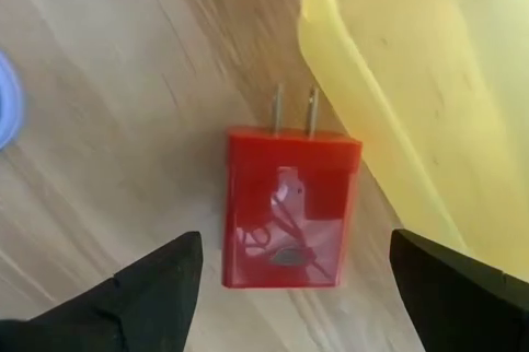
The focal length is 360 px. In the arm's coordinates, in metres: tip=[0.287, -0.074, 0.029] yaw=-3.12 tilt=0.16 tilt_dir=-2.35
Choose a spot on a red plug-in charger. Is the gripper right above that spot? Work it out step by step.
Red plug-in charger: pixel (292, 165)
Where the gripper would land: (294, 225)
Gap right in the picture ≈ -0.002 m
Gap up in the picture ≈ 0.022 m
Picture right, in the arm's axes = (cos(yaw), sin(yaw)) = (cos(-3.12), sin(-3.12)) = (-1.000, -0.022)
Picture up, in the arm's axes = (-sin(yaw), cos(yaw)) = (0.022, -1.000)
Move = gap right × picture right + gap up × picture up = -0.002 × (-1.000, -0.022) + 0.022 × (0.022, -1.000) = (0.002, -0.022) m
Goal = tip + move = (0.287, -0.074) + (0.002, -0.022) = (0.289, -0.096) m
Distance to move = √(0.002² + (-0.022)²) = 0.022 m
Lined up (within 0.02 m)? 0.022 ≥ 0.02, so no
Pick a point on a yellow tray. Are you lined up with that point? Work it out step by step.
Yellow tray: pixel (463, 69)
Where the gripper would land: (294, 225)
Gap right in the picture ≈ 0.077 m
Gap up in the picture ≈ 0.055 m
Picture right, in the arm's axes = (cos(yaw), sin(yaw)) = (cos(-3.12), sin(-3.12)) = (-1.000, -0.022)
Picture up, in the arm's axes = (-sin(yaw), cos(yaw)) = (0.022, -1.000)
Move = gap right × picture right + gap up × picture up = 0.077 × (-1.000, -0.022) + 0.055 × (0.022, -1.000) = (-0.076, -0.057) m
Goal = tip + move = (0.287, -0.074) + (-0.076, -0.057) = (0.211, -0.131) m
Distance to move = √((-0.076)² + (-0.057)²) = 0.095 m
Lined up (within 0.02 m)? 0.095 ≥ 0.02, so no
